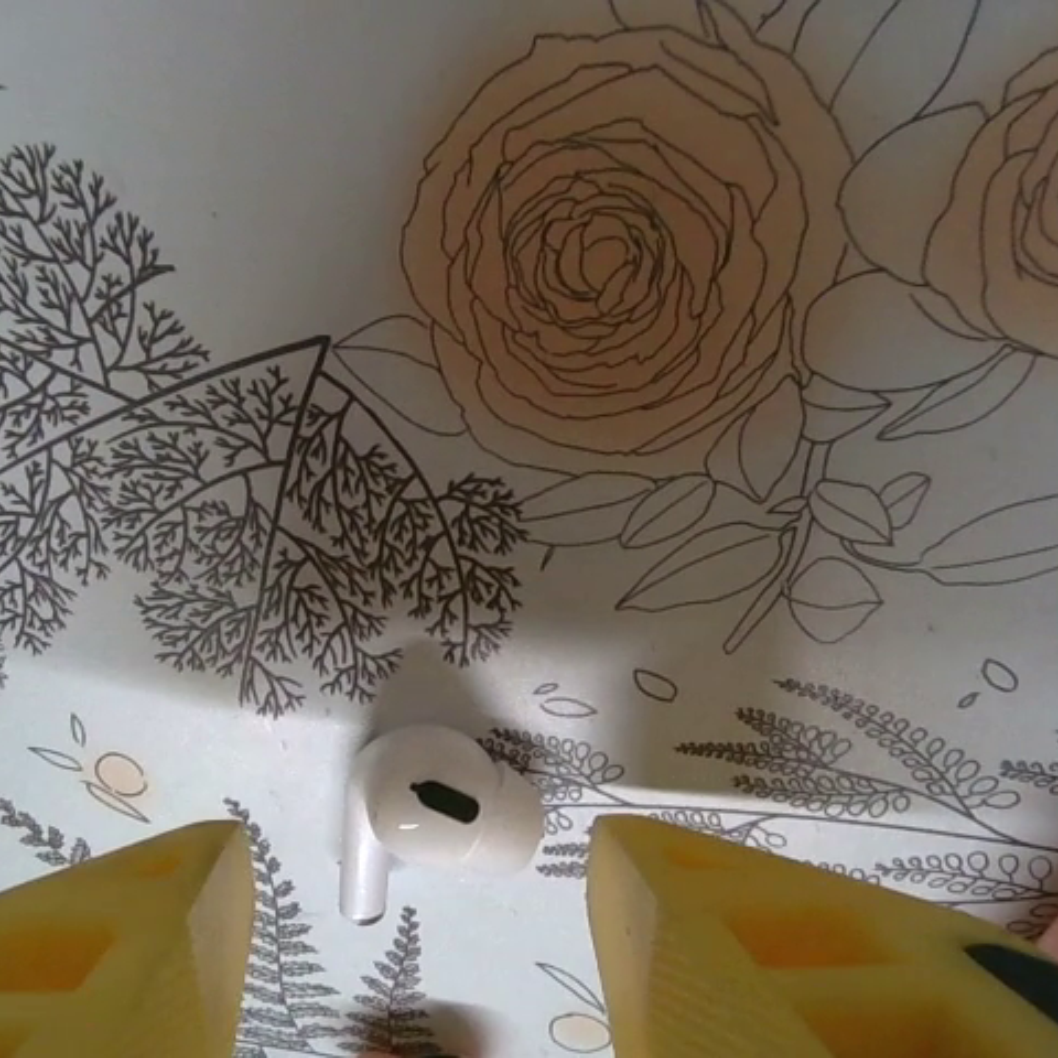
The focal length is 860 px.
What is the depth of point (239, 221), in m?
0.086
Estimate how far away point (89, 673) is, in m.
0.112
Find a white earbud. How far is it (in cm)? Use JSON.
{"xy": [430, 803], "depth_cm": 9.7}
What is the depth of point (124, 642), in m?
0.109
